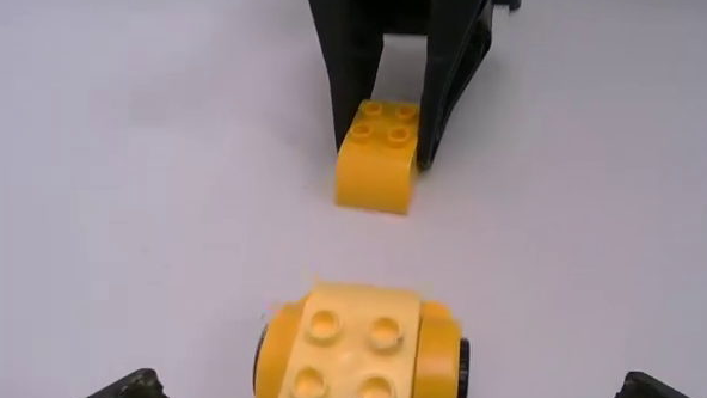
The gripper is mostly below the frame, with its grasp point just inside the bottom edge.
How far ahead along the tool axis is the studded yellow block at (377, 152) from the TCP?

Approx. 11.8 centimeters

